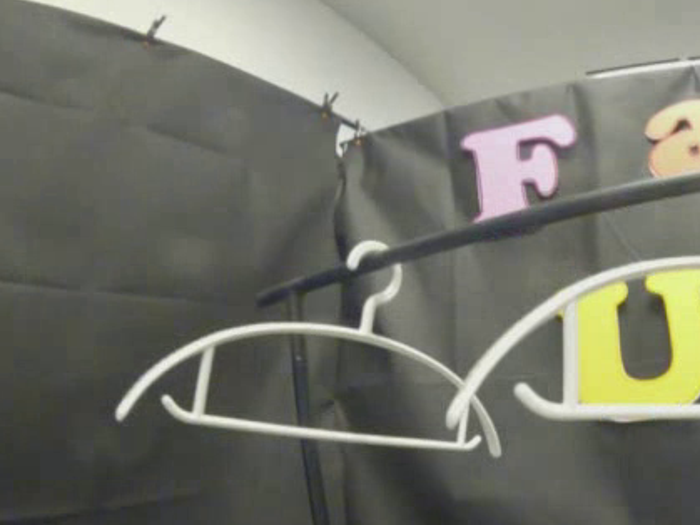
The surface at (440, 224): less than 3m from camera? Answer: yes
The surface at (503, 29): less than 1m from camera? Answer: no
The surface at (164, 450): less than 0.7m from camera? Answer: no
